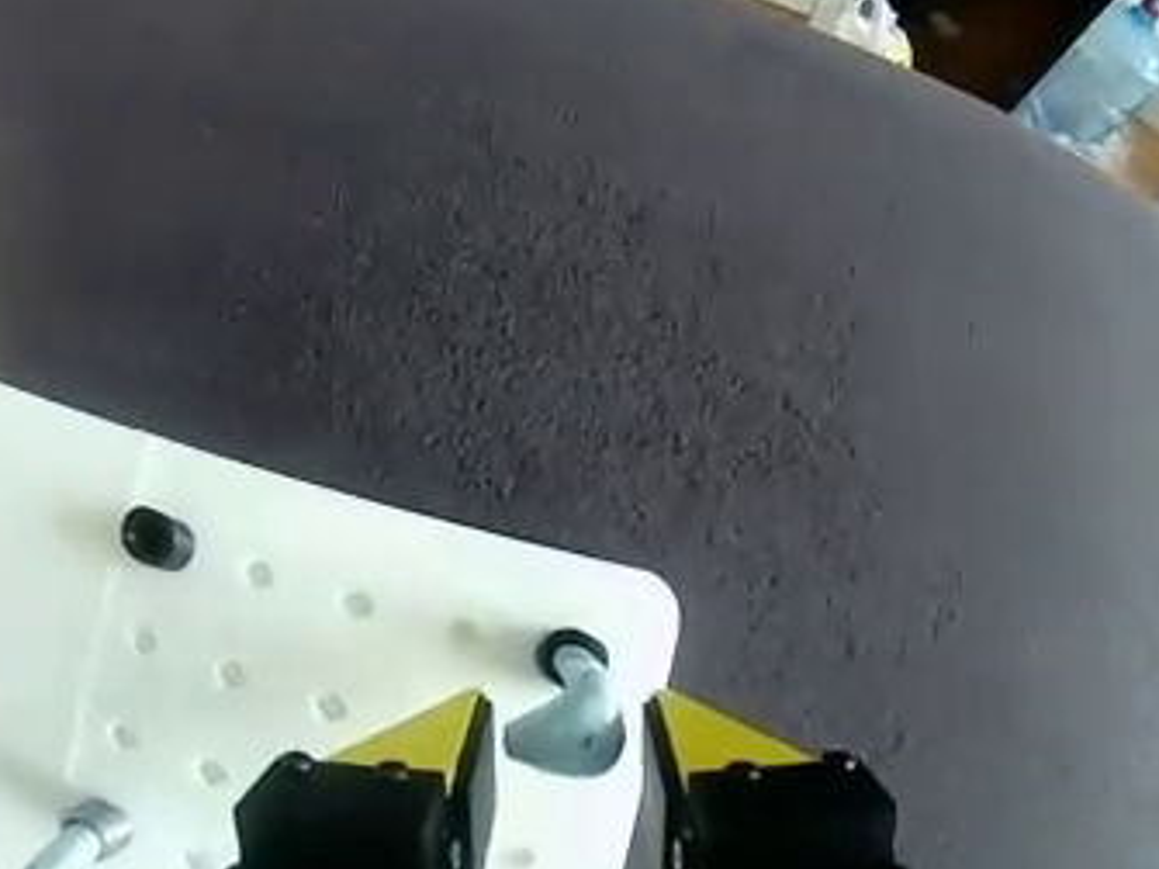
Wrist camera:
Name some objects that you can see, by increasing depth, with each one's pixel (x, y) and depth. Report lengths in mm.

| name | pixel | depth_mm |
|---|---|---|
| grey plastic peg | [579, 732] | 101 |
| black plastic ring | [153, 538] | 117 |

